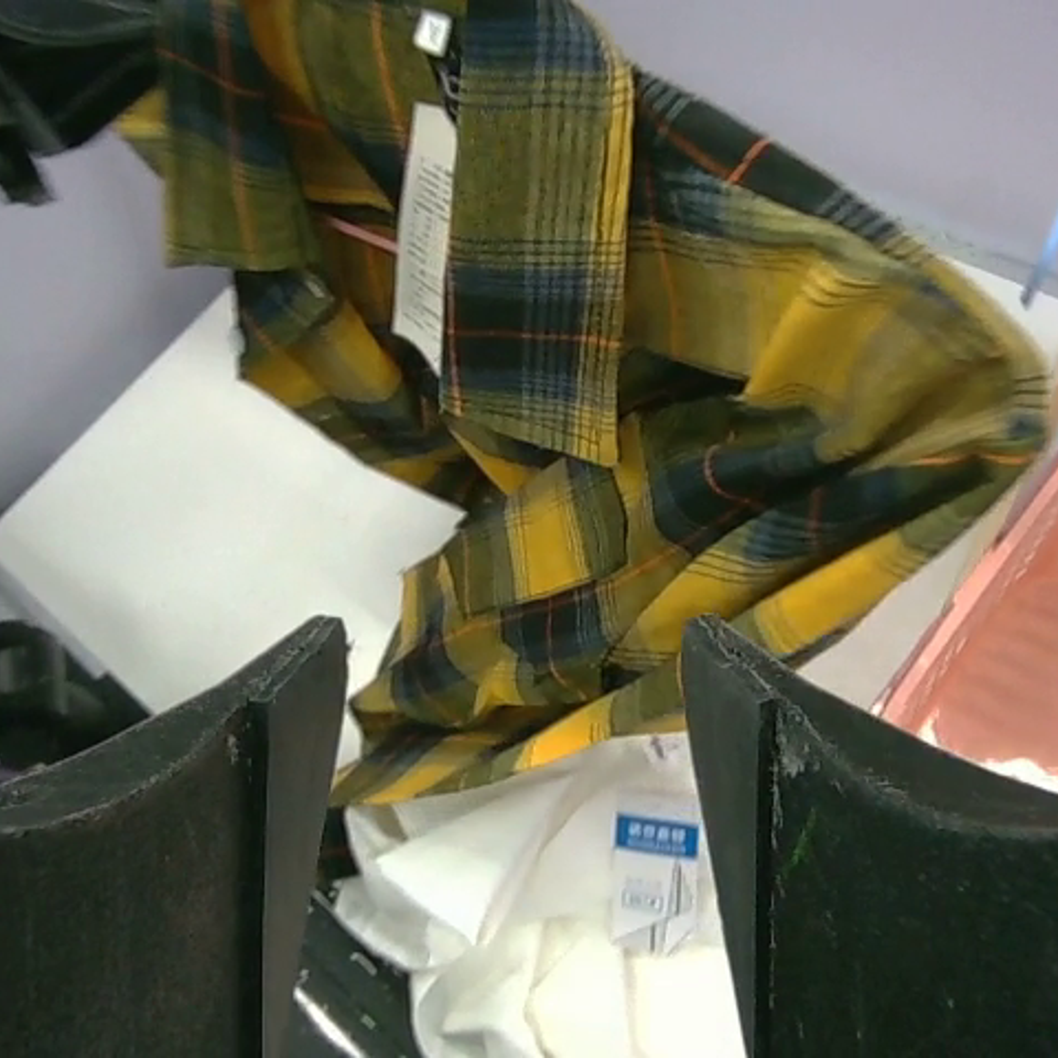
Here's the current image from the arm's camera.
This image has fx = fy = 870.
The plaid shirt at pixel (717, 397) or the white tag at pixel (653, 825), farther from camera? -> the white tag
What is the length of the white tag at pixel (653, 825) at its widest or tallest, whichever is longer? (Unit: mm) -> 92 mm
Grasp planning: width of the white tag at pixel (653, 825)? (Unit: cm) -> 4.8 cm
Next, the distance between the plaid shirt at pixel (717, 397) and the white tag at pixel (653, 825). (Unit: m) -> 0.313 m
